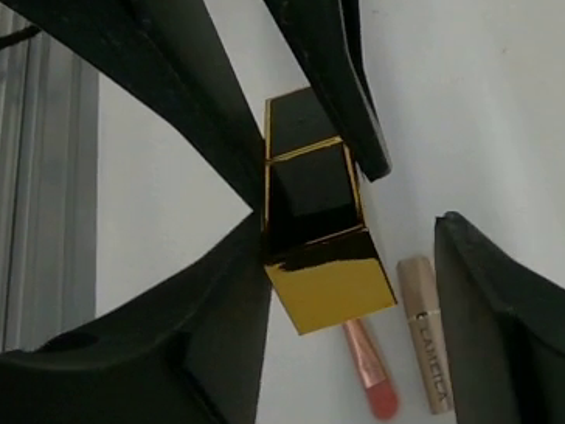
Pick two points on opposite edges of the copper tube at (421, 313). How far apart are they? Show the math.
Physical size ≈ 8.0 cm
Opposite edges: (413, 257), (437, 414)
Apparent size = √((437 - 413)² + (414 - 257)²) = 159 px
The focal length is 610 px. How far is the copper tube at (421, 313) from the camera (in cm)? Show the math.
Depth = focal length · physical size / apparent size = 610 · 8.0 / 159 = 30.7 cm
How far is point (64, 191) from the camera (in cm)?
41.9
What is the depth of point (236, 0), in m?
0.45
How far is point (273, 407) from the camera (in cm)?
33.0
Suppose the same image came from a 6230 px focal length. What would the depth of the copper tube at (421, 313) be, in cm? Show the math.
Depth = focal length · physical size / apparent size = 6230 · 8.0 / 159 = 313.5 cm
